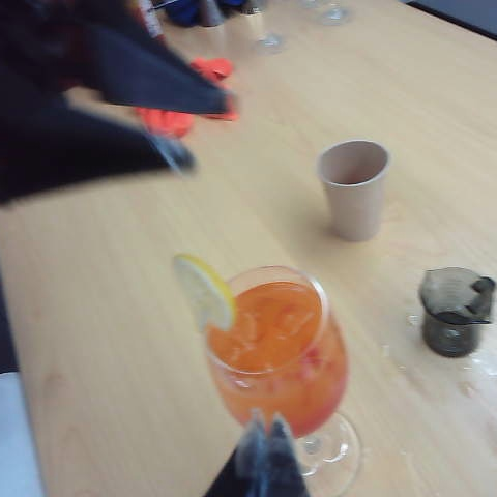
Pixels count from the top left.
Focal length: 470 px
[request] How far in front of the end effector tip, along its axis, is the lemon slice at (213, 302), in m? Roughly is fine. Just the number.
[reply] 0.13
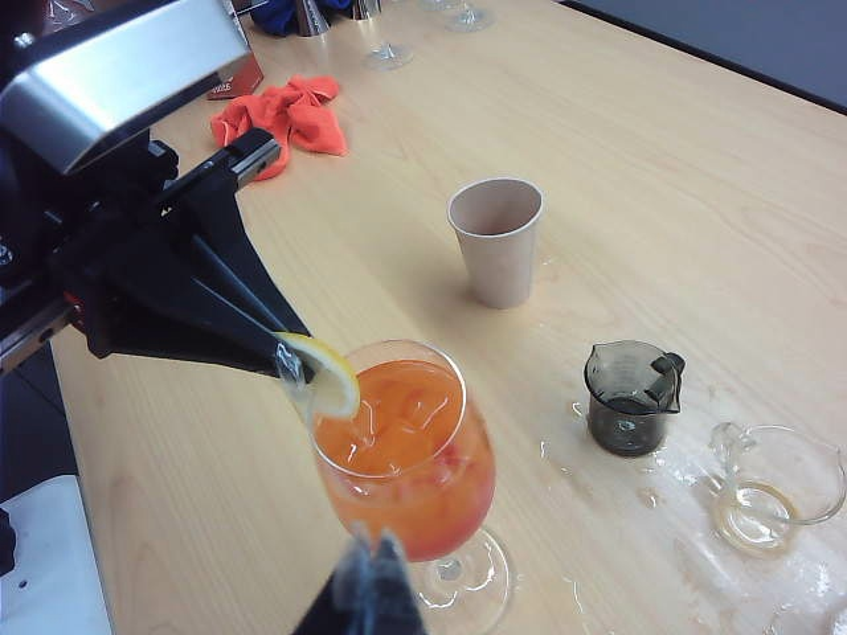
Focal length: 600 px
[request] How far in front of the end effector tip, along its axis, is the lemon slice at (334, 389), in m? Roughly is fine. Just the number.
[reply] 0.12
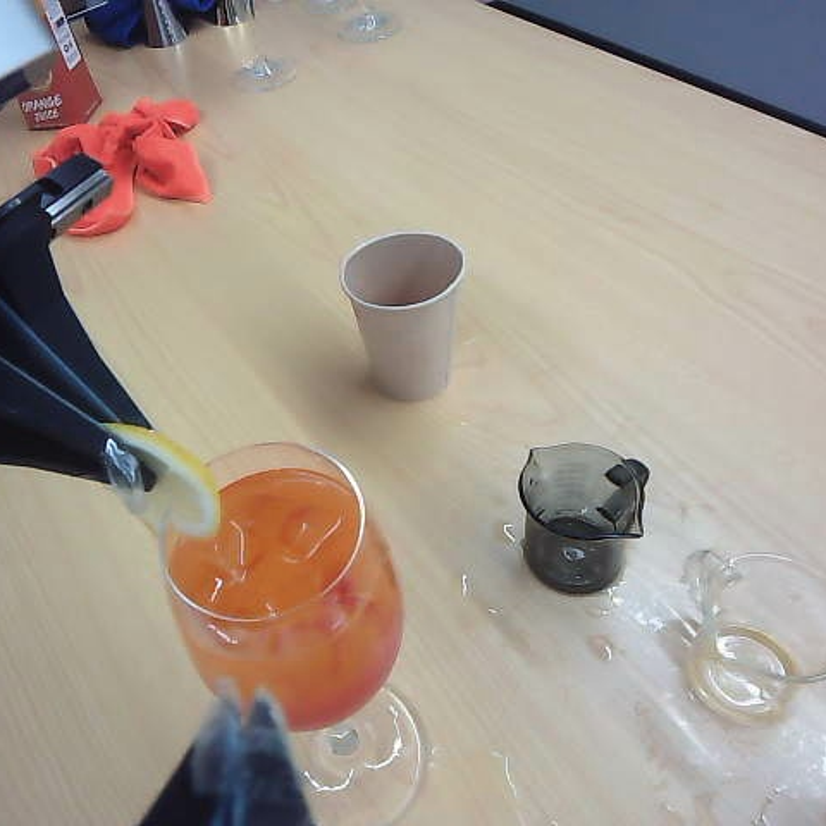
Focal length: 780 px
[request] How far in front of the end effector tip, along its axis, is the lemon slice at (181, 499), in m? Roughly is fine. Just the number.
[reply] 0.12
